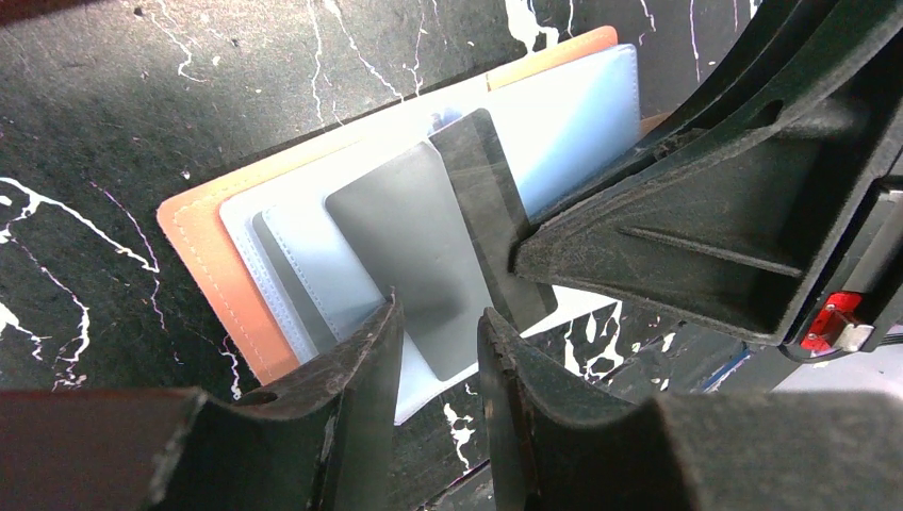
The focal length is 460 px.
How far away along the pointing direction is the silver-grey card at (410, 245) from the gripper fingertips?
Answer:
about 1.3 centimetres
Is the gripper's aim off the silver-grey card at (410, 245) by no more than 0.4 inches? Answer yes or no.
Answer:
no
